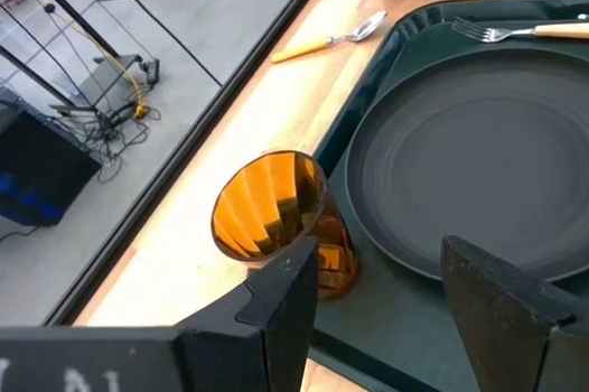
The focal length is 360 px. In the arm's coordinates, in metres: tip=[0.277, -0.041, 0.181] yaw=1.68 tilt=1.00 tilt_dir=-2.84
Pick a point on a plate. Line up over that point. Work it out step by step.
Plate: pixel (520, 157)
Spot straight below the gripper: (437, 373)
Error right in the image ≈ 0.103 m
Error up in the image ≈ 0.175 m
Image right, in the arm's axes = (cos(yaw), sin(yaw)) = (cos(1.68), sin(1.68)) = (-0.109, 0.994)
Image up, in the arm's axes = (-sin(yaw), cos(yaw)) = (-0.994, -0.109)
Move = error right × image right + error up × image up = 0.103 × (-0.109, 0.994) + 0.175 × (-0.994, -0.109) = (-0.185, 0.083) m
New position = tip + move = (0.277, -0.041) + (-0.185, 0.083) = (0.092, 0.042) m
Length of the move = √((-0.185)² + 0.083²) = 0.203 m
Lined up already (within 0.02 m)? 0.203 ≥ 0.02, so no
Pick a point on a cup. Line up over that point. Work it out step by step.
Cup: pixel (276, 217)
Spot straight below the gripper: (437, 373)
Error right in the image ≈ -0.118 m
Error up in the image ≈ 0.124 m
Image right, in the arm's axes = (cos(yaw), sin(yaw)) = (cos(1.68), sin(1.68)) = (-0.109, 0.994)
Image up, in the arm's axes = (-sin(yaw), cos(yaw)) = (-0.994, -0.109)
Move = error right × image right + error up × image up = -0.118 × (-0.109, 0.994) + 0.124 × (-0.994, -0.109) = (-0.110, -0.131) m
New position = tip + move = (0.277, -0.041) + (-0.110, -0.131) = (0.167, -0.172) m
Length of the move = √((-0.110)² + (-0.131)²) = 0.171 m
Lined up already (within 0.02 m)? 0.171 ≥ 0.02, so no
